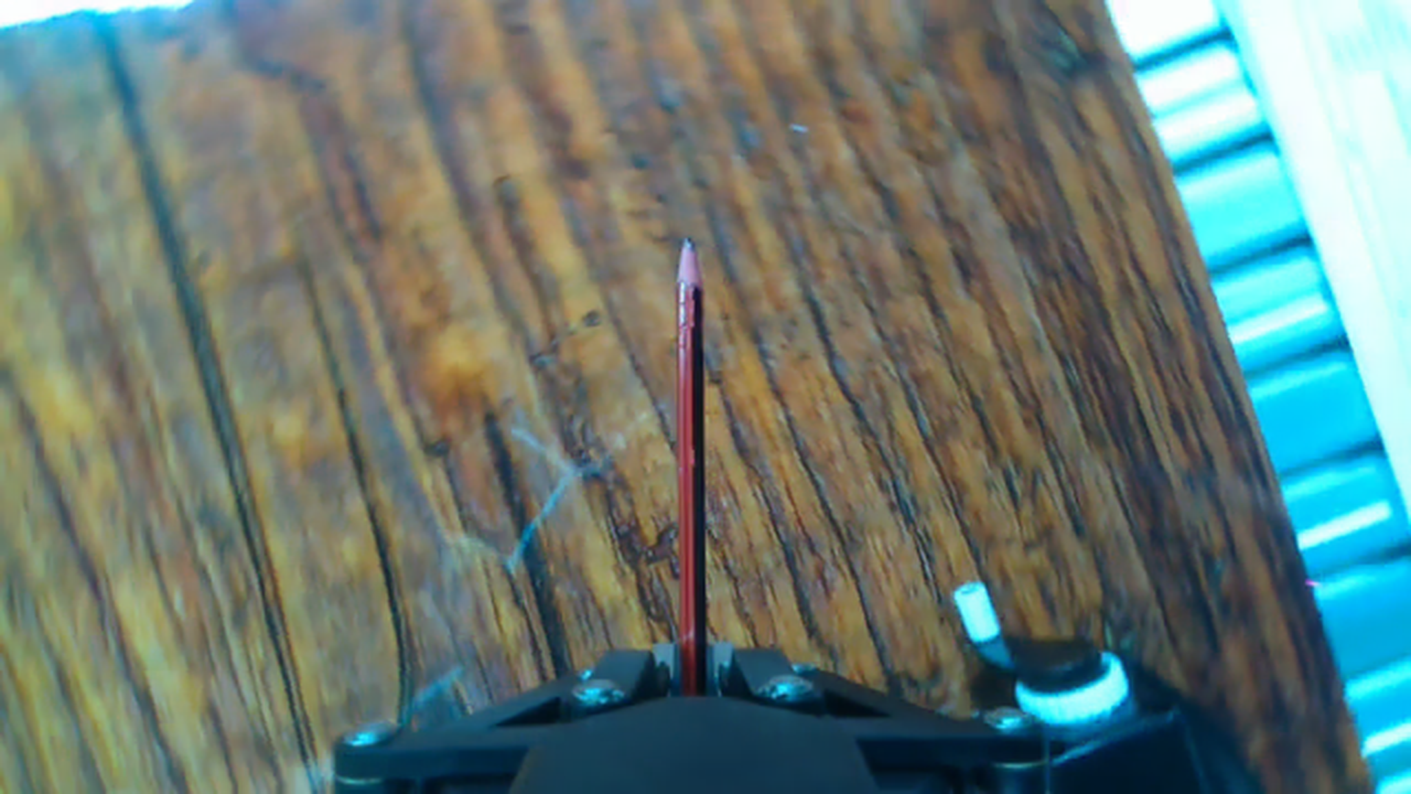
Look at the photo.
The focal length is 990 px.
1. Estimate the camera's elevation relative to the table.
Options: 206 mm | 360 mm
360 mm
